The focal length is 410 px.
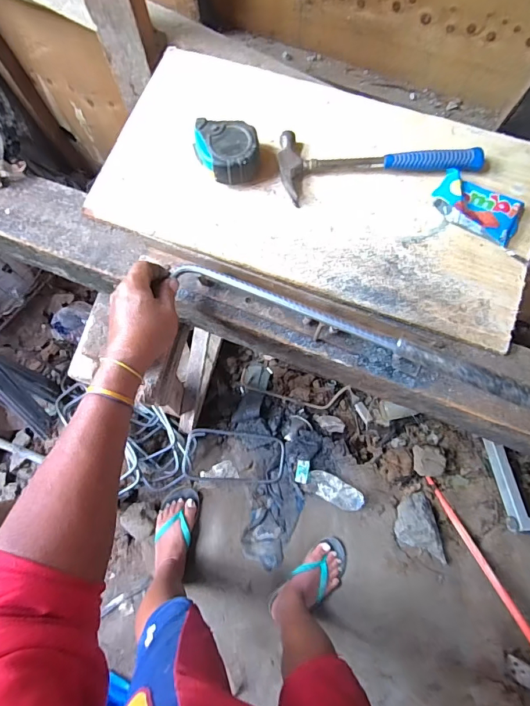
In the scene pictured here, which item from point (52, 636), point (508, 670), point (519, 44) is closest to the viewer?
point (52, 636)

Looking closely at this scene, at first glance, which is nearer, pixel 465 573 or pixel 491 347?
pixel 491 347

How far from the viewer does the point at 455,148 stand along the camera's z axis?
56.4cm

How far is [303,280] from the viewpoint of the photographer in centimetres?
52.3

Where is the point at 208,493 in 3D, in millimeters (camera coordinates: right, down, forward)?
(-167, 418, 1221)

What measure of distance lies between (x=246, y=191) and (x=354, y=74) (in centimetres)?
38.6

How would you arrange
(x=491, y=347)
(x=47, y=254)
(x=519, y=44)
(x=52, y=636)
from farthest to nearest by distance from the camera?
(x=519, y=44), (x=47, y=254), (x=491, y=347), (x=52, y=636)

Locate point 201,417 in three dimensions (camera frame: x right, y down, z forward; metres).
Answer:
(-0.205, 0.209, 1.332)

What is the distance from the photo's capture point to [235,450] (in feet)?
4.195

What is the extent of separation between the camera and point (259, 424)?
130.0cm

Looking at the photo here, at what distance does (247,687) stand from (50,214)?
1236mm

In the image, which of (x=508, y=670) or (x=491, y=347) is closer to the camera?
(x=491, y=347)

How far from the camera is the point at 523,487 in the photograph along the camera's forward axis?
121.0 centimetres

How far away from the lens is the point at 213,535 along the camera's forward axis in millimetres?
1190

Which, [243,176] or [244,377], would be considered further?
[244,377]

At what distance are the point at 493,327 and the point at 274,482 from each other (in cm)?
90.1

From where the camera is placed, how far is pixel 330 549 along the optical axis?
46.29 inches

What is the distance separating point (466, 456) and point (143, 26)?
130.3 centimetres

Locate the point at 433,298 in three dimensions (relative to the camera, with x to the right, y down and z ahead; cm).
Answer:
(21.2, -6.9, 51.6)

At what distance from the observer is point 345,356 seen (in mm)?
506

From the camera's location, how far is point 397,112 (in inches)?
23.23

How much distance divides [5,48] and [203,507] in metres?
1.349

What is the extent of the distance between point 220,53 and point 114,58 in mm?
191
